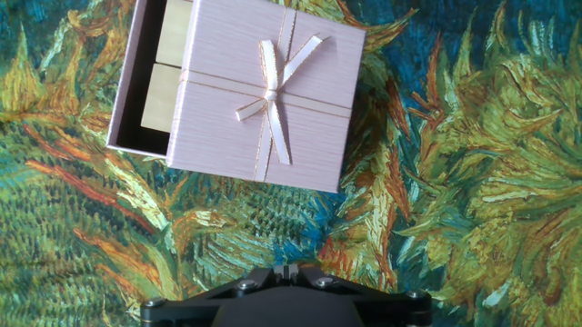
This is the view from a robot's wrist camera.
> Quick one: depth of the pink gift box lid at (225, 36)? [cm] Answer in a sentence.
The depth is 33.3 cm.
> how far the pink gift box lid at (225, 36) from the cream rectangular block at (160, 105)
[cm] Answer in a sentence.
It's about 8.8 cm.
